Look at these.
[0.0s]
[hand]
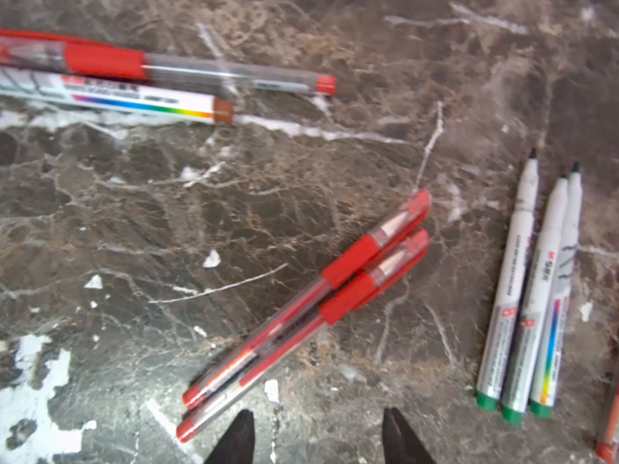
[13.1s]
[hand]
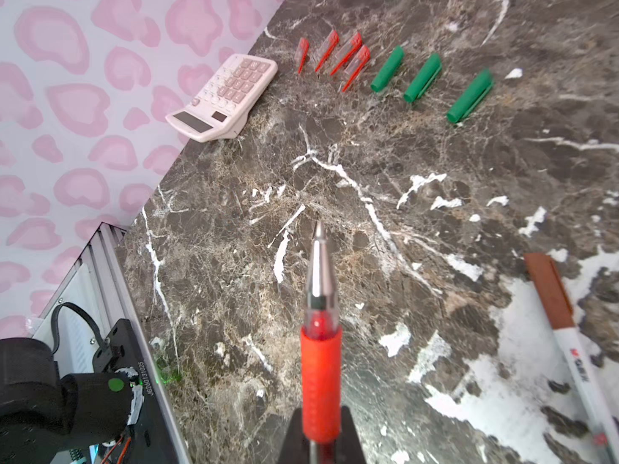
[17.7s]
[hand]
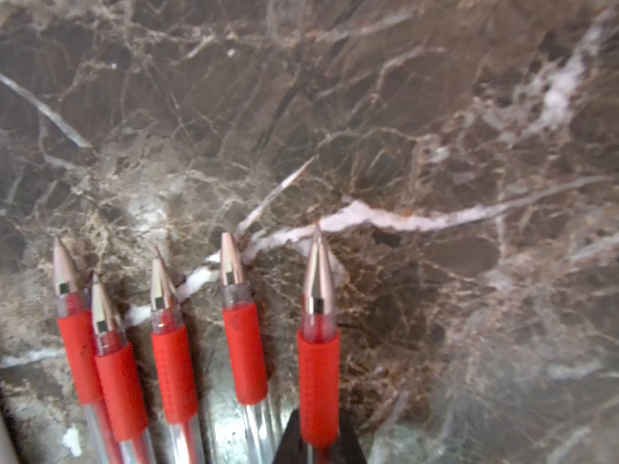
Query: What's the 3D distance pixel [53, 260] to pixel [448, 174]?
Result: It's about 140 millimeters.
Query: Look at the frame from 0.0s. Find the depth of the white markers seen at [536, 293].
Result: Depth: 151 millimeters.
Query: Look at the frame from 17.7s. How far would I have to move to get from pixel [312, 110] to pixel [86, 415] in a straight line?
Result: roughly 134 millimeters
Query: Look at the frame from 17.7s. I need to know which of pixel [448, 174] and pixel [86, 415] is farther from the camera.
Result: I think pixel [86, 415].
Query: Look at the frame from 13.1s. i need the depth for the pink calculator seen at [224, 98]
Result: Approximately 394 millimeters.
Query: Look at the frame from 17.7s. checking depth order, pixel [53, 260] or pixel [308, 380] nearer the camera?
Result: It looks like pixel [308, 380] is nearer.
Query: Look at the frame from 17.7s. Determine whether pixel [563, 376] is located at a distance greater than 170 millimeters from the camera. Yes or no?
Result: no
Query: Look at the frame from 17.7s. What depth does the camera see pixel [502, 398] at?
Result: Its depth is about 88 millimeters.
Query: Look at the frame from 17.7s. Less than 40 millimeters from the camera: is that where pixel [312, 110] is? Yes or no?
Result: no
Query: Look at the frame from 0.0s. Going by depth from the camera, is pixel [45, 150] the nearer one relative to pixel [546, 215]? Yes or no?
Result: yes
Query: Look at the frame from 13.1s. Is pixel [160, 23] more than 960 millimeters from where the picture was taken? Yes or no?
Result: no
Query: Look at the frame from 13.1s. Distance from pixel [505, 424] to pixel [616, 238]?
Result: I get 119 millimeters.
